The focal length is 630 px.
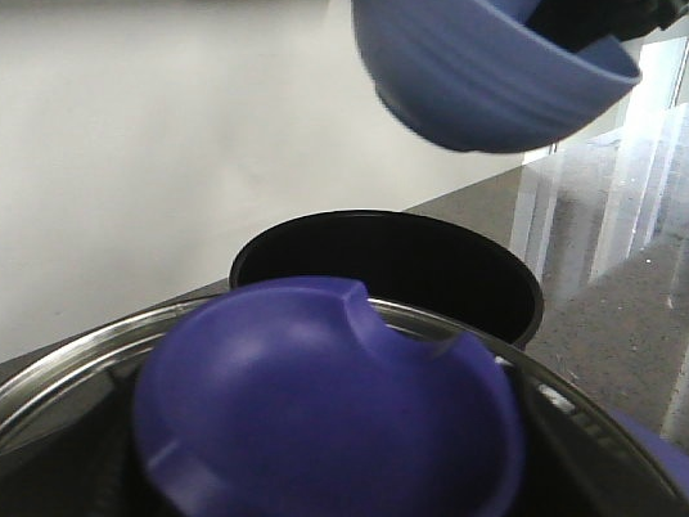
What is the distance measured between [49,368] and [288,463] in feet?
0.335

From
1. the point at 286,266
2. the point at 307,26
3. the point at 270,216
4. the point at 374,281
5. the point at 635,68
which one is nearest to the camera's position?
the point at 635,68

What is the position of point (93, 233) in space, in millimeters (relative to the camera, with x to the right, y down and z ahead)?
(-200, -20, 502)

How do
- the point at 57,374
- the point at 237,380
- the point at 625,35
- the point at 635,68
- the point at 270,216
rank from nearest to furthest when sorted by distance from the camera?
the point at 237,380 → the point at 57,374 → the point at 635,68 → the point at 625,35 → the point at 270,216

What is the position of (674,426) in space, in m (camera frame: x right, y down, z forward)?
(0.236, 0.120, 0.471)

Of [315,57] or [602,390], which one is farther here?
[315,57]

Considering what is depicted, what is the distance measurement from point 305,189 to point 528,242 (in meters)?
0.265

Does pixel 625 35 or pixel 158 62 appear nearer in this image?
pixel 625 35

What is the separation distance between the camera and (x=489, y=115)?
269 millimetres

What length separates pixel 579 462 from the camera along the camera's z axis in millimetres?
80

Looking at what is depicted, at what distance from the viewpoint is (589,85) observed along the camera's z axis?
0.860ft

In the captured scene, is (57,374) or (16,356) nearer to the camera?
(57,374)

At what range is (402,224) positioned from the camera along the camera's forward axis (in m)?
0.445

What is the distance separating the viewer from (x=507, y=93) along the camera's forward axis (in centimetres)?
25.9

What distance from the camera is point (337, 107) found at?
0.627 m

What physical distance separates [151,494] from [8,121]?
414 mm

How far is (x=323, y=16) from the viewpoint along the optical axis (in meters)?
0.568

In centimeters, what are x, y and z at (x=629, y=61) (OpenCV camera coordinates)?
(14.6, -10.2, 32.7)

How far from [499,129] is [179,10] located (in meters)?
0.306

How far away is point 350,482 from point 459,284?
0.349 metres

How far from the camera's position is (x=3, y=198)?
0.444m

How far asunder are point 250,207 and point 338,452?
521 millimetres

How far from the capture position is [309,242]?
43.0 cm
